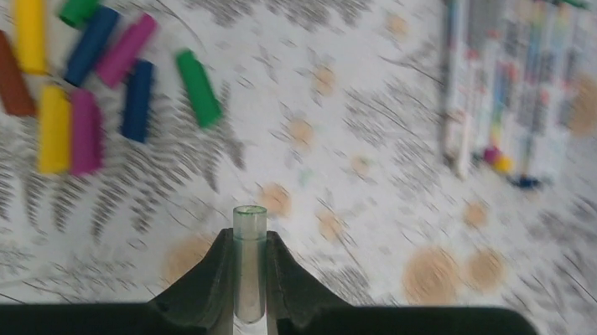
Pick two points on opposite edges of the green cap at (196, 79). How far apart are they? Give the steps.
Real size: about 4.1 cm
Opposite edges: (185, 49), (212, 124)
Apparent size = sqrt((212 - 185)^2 + (124 - 49)^2) = 80 px
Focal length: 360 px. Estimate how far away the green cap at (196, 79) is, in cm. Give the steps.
Depth = focal length * real size / apparent size = 360 * 4.1 / 80 = 18.4 cm
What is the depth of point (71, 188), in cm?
18.1
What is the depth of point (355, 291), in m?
0.22
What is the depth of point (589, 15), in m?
0.26
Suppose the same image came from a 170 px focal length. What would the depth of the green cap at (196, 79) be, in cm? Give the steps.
Depth = focal length * real size / apparent size = 170 * 4.1 / 80 = 8.7 cm
